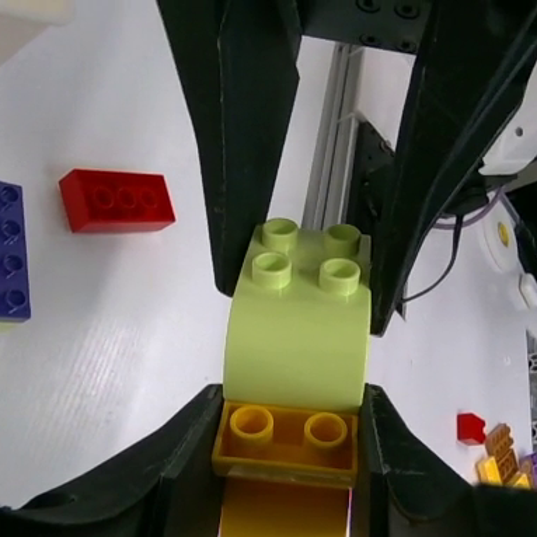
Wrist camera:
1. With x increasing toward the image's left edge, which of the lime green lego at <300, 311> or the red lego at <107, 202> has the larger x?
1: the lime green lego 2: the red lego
2
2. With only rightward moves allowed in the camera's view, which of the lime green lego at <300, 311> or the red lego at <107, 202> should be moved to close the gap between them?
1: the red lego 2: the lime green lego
1
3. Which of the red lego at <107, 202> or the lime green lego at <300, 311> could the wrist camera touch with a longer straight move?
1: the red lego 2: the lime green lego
1
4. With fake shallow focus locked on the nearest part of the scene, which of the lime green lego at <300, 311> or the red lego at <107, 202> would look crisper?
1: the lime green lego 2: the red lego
1
